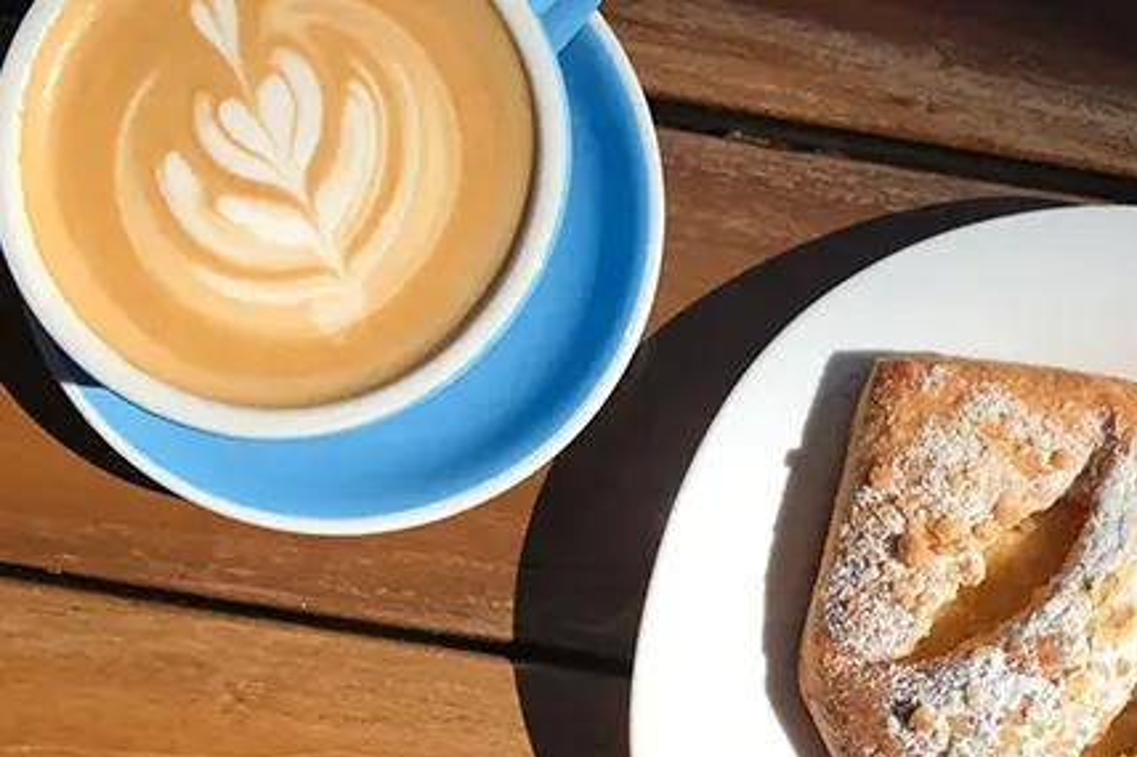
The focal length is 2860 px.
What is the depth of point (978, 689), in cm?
64.0
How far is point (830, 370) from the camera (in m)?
0.670
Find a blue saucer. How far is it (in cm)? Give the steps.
Pixel: (476, 399)
Edges: (232, 516), (662, 208)
Span in pixels = √((662 − 232)² + (516 − 208)²) = 529 px
Real span ≈ 12.2 cm
Distance from the camera = focal length × real span / span in pixels = 2860 × 12.2 / 529 = 66.0 cm
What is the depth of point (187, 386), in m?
0.611
